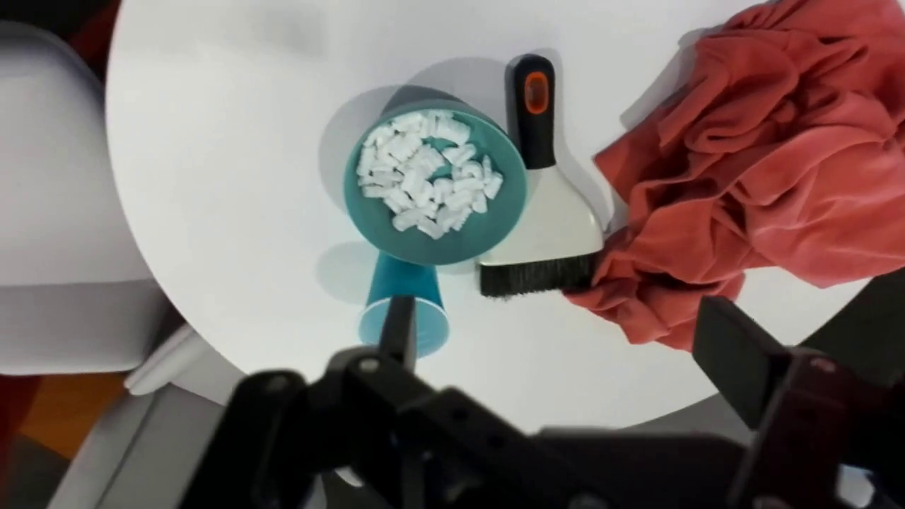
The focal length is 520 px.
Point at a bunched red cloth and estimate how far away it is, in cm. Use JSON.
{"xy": [785, 162], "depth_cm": 44.4}
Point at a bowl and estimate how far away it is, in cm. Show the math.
Location: (438, 247)
Opposite edges: (373, 245), (495, 123)
Apparent size = √((495 - 373)² + (245 - 123)²) = 173 px
Actual size ≈ 16.7 cm
Distance from the camera = focal length · actual size / apparent size = 520 · 16.7 / 173 = 50.2 cm
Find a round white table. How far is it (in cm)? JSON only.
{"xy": [232, 162], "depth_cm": 51.8}
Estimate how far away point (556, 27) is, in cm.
45.2
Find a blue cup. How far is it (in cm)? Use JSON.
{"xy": [402, 279], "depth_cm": 52.2}
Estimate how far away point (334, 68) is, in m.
0.464
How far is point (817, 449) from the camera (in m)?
0.083
